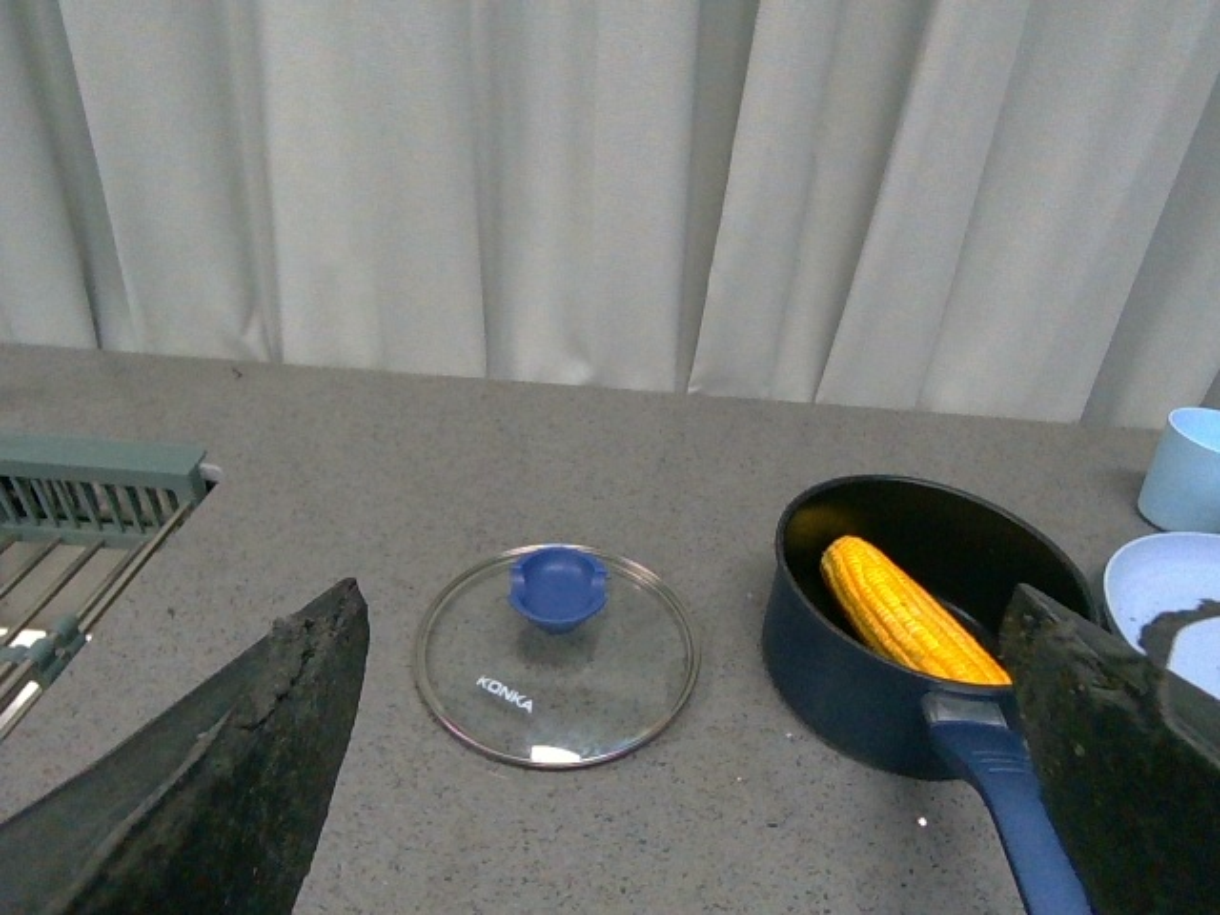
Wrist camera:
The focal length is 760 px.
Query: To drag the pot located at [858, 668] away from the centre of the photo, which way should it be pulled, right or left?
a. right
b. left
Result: a
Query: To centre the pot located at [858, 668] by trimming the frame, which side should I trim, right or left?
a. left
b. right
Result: a
